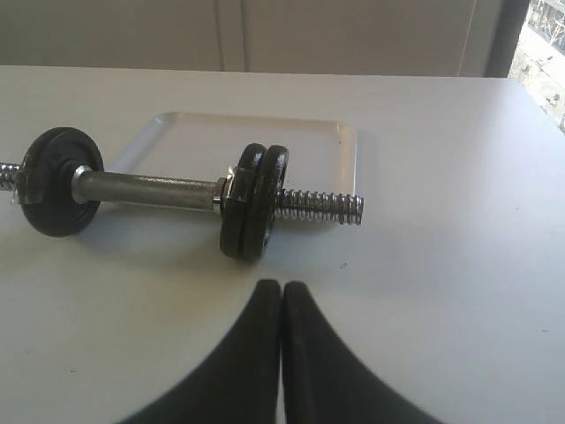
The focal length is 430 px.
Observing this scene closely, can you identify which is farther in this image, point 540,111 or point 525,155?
point 540,111

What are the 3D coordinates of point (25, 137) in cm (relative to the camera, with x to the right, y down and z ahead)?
(-31.7, -6.9, 54.4)

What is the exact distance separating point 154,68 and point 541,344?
2.671 feet

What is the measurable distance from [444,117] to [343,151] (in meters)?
0.160

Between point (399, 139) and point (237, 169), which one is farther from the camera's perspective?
point (399, 139)

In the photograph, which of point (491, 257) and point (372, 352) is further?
point (491, 257)

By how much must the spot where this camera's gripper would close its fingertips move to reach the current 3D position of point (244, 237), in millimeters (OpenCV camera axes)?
(-26, -1, 192)

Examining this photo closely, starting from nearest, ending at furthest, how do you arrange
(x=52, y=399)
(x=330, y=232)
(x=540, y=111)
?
(x=52, y=399), (x=330, y=232), (x=540, y=111)

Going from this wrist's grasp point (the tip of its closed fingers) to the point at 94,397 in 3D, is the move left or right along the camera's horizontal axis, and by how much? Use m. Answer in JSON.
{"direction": "left", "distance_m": 0.111}

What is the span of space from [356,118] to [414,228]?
0.222 metres

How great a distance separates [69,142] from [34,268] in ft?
0.347

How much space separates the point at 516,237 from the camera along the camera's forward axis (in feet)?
1.212

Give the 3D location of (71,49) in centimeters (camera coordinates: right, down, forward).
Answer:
(-41.8, -28.6, 87.1)

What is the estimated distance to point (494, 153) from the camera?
0.482 m

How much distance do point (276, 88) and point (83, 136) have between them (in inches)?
13.20

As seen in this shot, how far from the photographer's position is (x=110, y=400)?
10.24 inches

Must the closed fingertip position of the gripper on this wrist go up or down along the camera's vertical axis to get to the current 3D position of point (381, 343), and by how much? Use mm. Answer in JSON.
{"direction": "down", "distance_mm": 66}

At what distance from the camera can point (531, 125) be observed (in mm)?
531

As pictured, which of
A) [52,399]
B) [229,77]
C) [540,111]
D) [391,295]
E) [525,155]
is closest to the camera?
[52,399]

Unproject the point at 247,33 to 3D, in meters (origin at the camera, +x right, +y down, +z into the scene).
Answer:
(-0.065, -0.305, 0.831)

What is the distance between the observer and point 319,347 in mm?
82

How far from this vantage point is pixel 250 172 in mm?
309

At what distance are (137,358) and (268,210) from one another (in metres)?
0.128

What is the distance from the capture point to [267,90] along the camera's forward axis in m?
0.648

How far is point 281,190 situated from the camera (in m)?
0.336

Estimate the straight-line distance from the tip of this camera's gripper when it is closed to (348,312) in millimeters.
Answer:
201

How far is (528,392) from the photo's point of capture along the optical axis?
258 mm
